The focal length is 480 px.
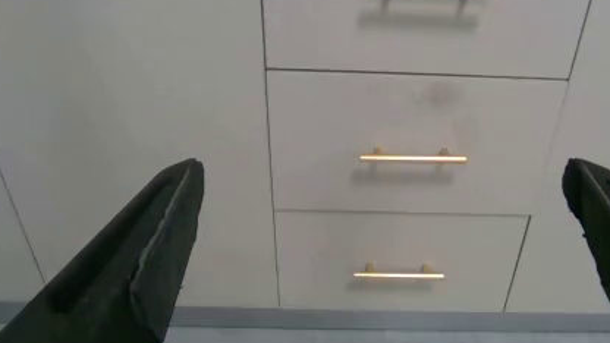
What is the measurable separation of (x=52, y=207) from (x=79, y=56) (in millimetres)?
261

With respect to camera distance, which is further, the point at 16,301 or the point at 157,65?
the point at 16,301

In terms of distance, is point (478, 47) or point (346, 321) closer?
point (478, 47)

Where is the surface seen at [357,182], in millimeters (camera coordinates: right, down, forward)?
(78, 16, 704)

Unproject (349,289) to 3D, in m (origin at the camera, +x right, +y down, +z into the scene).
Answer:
(0.078, 0.205, 0.822)

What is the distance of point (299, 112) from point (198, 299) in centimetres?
40.6

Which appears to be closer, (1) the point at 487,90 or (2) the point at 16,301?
(1) the point at 487,90

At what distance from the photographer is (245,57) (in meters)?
0.616

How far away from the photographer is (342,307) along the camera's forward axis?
2.786ft

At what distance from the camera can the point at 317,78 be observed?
624 mm

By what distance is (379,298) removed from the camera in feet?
2.746

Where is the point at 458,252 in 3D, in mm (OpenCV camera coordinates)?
(253, 134, 766)

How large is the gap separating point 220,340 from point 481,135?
58.1 centimetres

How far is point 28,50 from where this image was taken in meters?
0.633

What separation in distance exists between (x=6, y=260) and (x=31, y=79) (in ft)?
1.132

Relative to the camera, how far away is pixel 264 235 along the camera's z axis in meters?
0.765

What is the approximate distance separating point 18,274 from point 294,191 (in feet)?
1.652

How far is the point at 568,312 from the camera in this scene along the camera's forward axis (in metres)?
0.841

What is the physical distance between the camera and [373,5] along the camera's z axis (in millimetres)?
573

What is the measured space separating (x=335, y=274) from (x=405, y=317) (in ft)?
0.596

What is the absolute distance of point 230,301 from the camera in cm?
84.6
